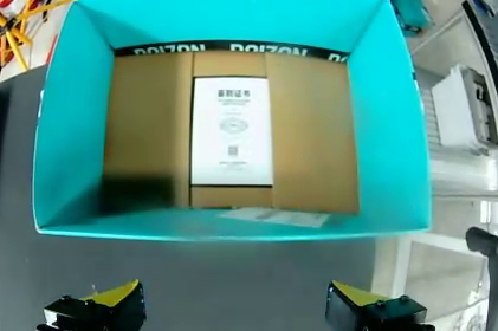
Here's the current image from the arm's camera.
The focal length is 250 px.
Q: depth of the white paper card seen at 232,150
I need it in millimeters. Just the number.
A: 346
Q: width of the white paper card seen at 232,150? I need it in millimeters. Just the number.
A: 111
